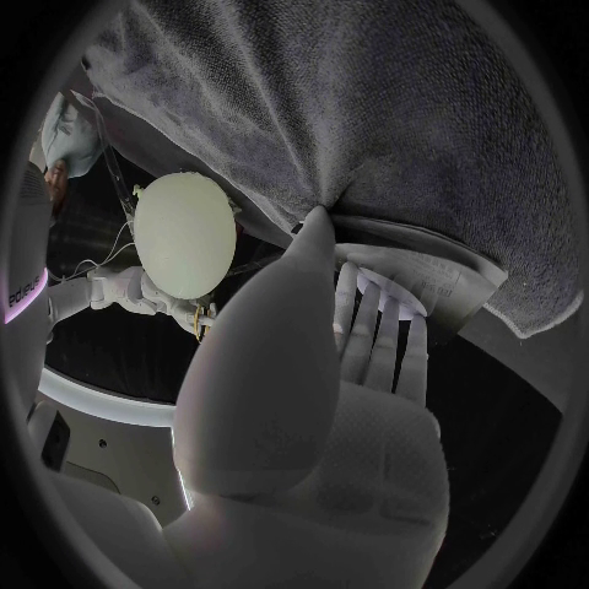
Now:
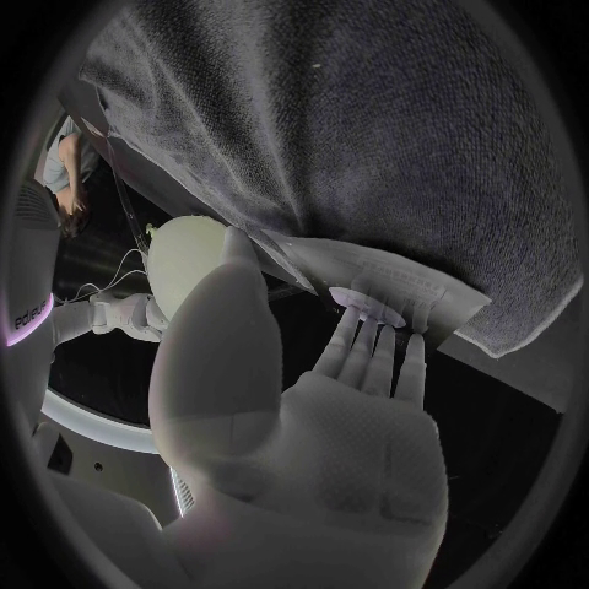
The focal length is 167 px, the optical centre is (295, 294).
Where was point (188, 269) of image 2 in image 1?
[174, 229]
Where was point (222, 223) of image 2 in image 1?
[210, 178]
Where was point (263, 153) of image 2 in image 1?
[229, 48]
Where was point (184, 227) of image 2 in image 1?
[171, 185]
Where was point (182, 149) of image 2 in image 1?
[154, 83]
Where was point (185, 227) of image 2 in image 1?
[173, 185]
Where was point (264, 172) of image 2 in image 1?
[235, 75]
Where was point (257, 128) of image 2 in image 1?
[218, 15]
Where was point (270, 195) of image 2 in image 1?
[248, 112]
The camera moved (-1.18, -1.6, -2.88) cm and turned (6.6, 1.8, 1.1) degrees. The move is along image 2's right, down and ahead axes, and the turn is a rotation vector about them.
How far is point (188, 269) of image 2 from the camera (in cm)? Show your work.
Match in image 1: (174, 229)
Lens distortion: too large to triangulate
Depth by eye ≈ 21.0 cm
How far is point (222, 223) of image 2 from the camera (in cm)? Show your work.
Match in image 1: (210, 178)
Lens distortion: too large to triangulate
Depth by eye ≈ 24.1 cm
